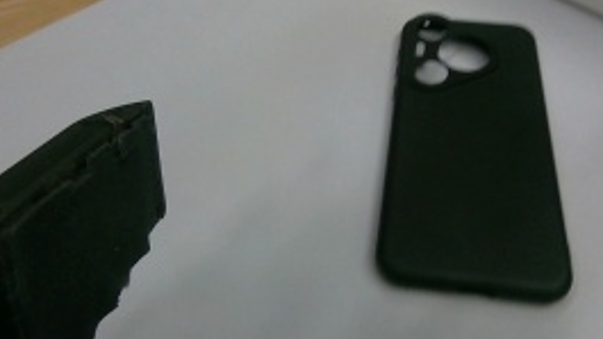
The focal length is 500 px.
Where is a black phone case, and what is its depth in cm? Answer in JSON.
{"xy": [472, 224], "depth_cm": 20.6}
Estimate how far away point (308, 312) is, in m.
0.191
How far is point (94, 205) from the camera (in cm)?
6.9
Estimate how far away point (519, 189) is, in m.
0.216
